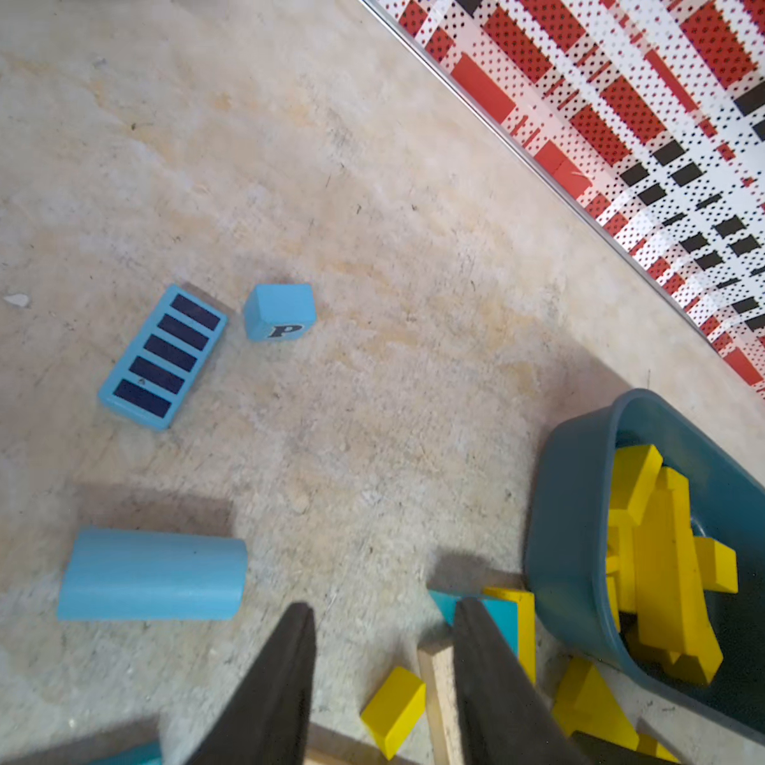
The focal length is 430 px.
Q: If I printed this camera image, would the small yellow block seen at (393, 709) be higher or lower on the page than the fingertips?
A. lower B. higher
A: A
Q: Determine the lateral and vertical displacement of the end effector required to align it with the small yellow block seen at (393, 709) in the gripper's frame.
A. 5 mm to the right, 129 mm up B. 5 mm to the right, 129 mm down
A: B
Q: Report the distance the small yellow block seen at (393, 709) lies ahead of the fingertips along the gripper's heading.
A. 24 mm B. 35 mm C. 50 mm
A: C
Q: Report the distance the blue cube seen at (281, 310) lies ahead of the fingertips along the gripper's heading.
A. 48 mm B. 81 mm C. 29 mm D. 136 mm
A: D
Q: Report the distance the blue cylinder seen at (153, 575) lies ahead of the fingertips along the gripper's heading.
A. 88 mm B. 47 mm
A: B
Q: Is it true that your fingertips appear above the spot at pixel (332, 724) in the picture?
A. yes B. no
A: A
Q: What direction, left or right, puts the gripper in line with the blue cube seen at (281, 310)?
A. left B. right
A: A
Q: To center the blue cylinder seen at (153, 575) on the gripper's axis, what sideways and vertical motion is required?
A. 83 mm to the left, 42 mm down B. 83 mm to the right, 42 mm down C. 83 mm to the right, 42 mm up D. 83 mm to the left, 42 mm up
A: A
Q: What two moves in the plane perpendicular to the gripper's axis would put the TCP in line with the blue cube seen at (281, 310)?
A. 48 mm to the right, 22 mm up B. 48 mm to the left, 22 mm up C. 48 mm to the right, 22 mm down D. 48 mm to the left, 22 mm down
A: B
